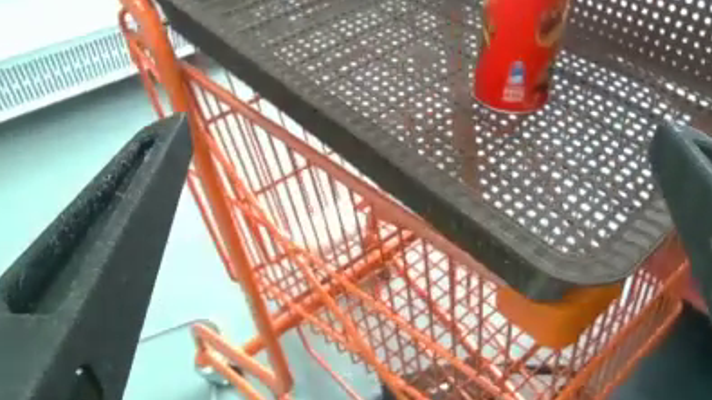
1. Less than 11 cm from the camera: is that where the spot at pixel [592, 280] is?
No.
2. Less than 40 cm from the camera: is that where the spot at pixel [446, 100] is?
No.
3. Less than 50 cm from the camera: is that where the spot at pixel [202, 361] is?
No.
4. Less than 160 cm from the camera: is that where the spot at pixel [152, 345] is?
Yes.
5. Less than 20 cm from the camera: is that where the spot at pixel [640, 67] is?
No.
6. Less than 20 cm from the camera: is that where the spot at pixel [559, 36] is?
No.
